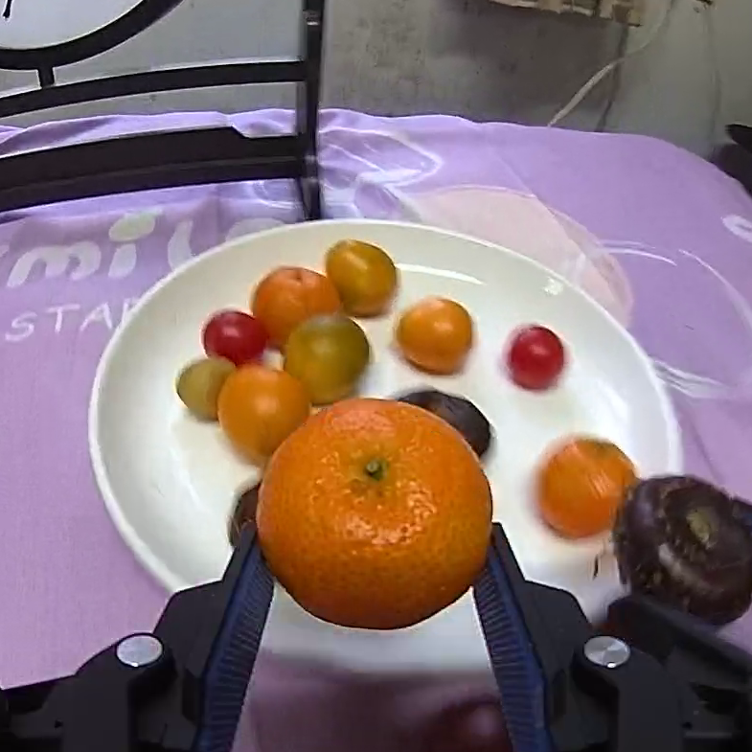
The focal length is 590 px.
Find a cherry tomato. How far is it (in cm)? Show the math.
Pixel: (233, 337)
Edge pixels: (204, 327), (265, 347)
Size in the image = sqrt((265 - 204)^2 + (347 - 327)^2) = 64 px
Actual size ≈ 3.0 cm
Depth = focal length * actual size / size in the image = 590 * 3.0 / 64 = 27.7 cm
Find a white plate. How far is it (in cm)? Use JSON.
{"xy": [169, 475], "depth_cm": 23.0}
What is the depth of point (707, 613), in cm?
11.0
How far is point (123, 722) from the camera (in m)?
0.061
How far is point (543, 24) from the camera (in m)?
0.878
